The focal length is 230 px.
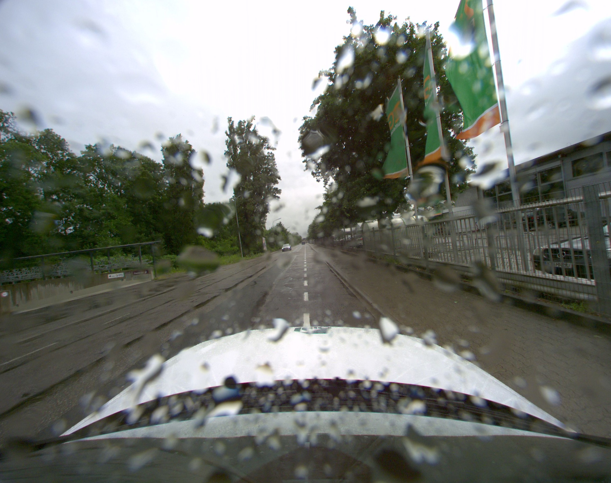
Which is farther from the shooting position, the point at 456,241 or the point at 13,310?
the point at 13,310

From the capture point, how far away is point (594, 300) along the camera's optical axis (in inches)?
116

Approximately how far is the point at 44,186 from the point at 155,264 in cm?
1742

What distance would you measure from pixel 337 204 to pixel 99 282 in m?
19.9

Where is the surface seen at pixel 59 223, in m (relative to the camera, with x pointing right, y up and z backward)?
(-36.55, 2.36, -33.46)

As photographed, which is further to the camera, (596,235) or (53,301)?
(53,301)

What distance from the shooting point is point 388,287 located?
20.8 ft

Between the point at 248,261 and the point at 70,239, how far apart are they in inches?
1326

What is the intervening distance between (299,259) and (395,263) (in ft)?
37.5

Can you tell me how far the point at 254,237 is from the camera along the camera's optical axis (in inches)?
1801

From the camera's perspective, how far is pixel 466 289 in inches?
195

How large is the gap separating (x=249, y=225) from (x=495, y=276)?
1713 inches

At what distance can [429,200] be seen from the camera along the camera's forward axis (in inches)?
485

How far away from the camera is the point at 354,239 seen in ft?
56.2

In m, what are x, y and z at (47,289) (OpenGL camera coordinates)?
(-19.92, -3.66, -17.38)

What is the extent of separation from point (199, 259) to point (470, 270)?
200 feet

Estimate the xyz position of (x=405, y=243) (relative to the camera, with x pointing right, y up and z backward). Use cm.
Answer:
(375, -11, -891)

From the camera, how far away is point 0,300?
909 cm

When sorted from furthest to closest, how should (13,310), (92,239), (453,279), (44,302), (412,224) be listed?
1. (92,239)
2. (44,302)
3. (13,310)
4. (412,224)
5. (453,279)

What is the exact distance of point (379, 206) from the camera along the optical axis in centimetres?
1207

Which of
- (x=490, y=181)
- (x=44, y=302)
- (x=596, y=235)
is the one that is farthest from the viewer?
(x=490, y=181)

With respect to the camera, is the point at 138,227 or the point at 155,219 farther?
the point at 155,219

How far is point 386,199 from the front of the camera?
11164mm
